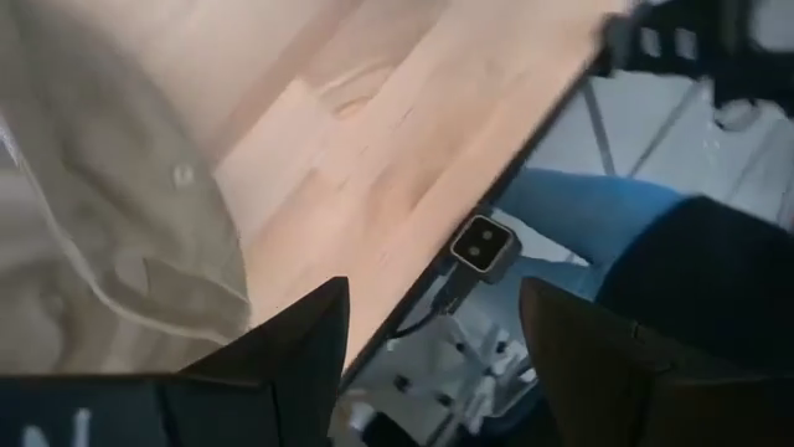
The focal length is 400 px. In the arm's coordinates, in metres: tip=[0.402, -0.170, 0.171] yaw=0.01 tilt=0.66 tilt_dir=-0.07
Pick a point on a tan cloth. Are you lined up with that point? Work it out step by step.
Tan cloth: pixel (122, 278)
Going straight down, the gripper lands at: (238, 170)
Error right in the picture ≈ -0.068 m
Error up in the picture ≈ -0.021 m
Picture right, in the arm's axes = (cos(yaw), sin(yaw)) = (cos(0.01), sin(0.01)) = (1.000, 0.010)
Picture up, in the arm's axes = (-sin(yaw), cos(yaw)) = (-0.010, 1.000)
Move = error right × picture right + error up × picture up = -0.068 × (1.000, 0.010) + (-0.021) × (-0.010, 1.000) = (-0.068, -0.022) m
Goal = tip + move = (0.402, -0.170) + (-0.068, -0.022) = (0.334, -0.192) m
Distance to move = √((-0.068)² + (-0.022)²) = 0.071 m
Lined up (within 0.02 m)? 0.071 ≥ 0.02, so no
